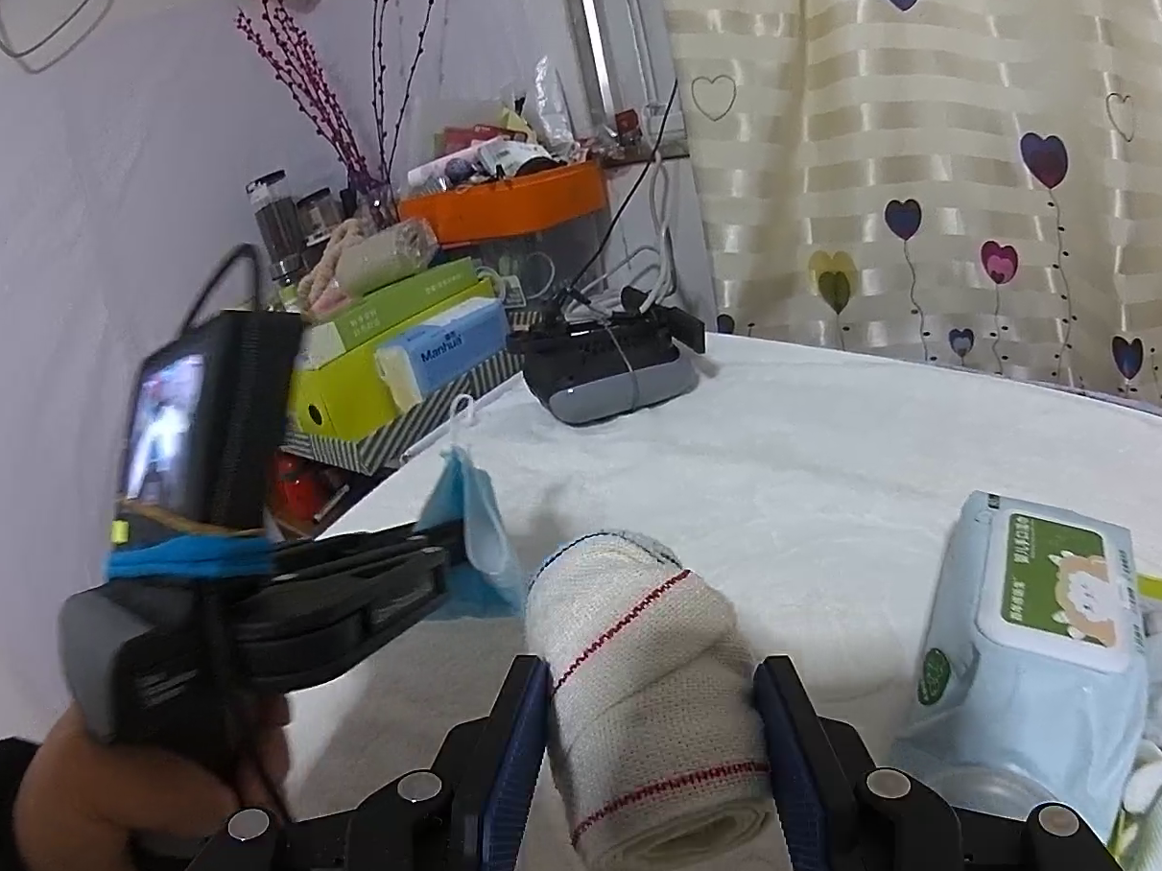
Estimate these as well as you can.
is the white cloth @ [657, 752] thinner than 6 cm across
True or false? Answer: True
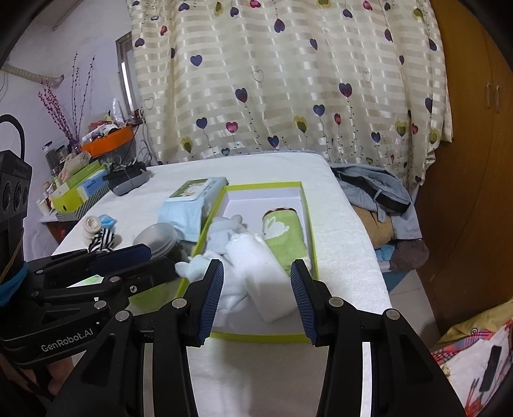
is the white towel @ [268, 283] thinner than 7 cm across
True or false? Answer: True
